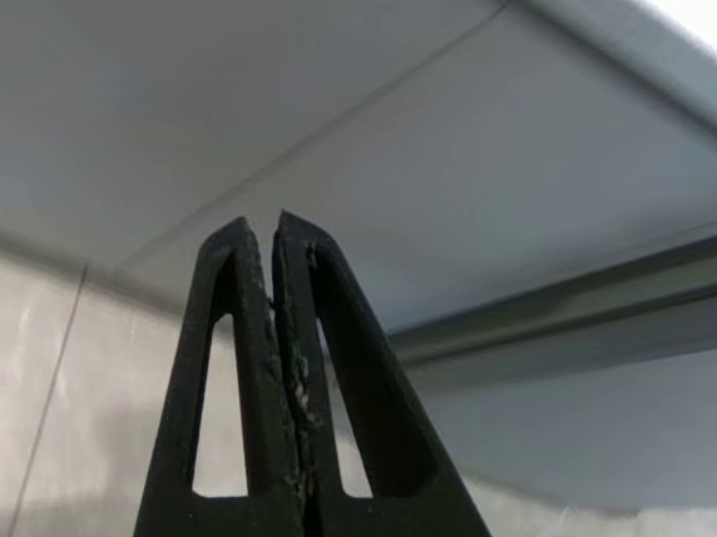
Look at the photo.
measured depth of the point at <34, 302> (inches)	42.4
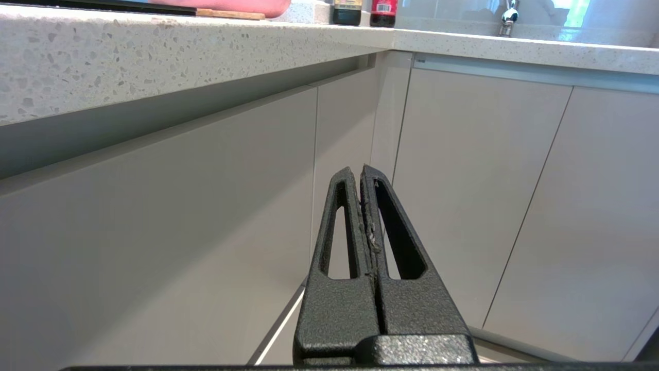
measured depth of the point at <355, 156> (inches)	26.9
